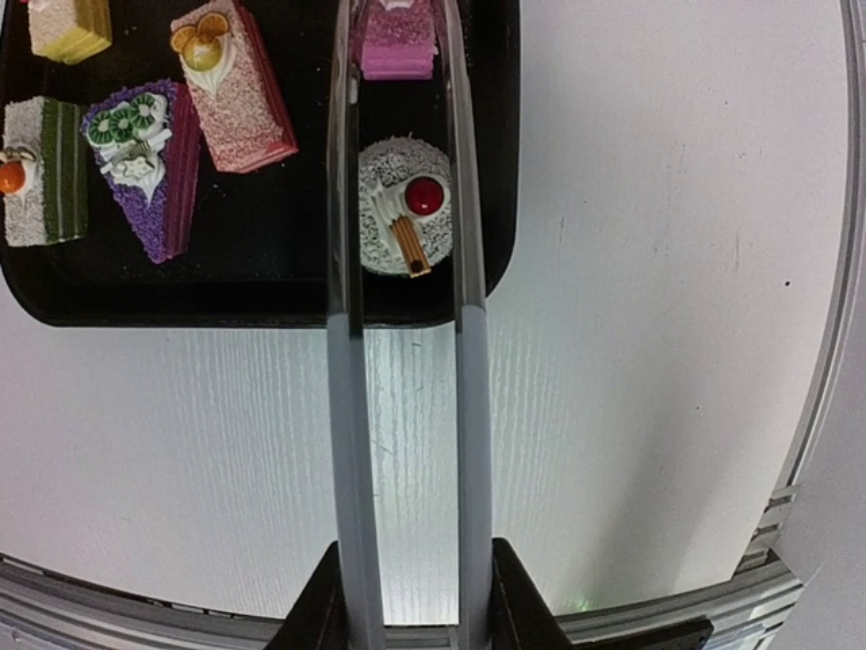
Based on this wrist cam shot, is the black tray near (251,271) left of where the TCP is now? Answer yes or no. Yes
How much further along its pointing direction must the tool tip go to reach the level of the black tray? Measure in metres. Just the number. 0.124
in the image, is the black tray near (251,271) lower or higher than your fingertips Higher
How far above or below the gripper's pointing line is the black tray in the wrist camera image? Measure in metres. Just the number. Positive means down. -0.024
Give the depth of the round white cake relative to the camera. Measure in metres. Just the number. 0.157
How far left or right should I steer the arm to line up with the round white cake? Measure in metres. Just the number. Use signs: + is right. -0.009
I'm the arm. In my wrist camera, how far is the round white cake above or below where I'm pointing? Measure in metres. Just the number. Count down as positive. -0.070
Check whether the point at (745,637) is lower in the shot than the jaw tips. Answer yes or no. Yes
